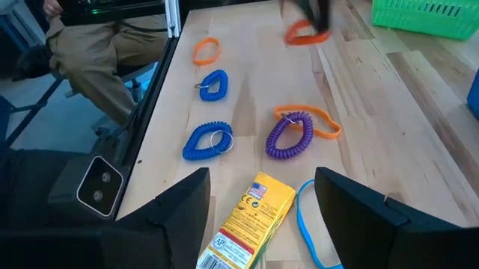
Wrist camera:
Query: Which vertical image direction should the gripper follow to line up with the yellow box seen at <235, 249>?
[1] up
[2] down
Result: 2
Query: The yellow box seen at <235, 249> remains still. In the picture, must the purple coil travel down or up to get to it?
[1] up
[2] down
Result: 2
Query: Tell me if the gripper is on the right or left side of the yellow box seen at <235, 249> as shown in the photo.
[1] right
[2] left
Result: 1
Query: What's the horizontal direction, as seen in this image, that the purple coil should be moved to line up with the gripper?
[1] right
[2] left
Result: 2
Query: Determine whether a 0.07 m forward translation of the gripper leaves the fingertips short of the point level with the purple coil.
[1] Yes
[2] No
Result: 1
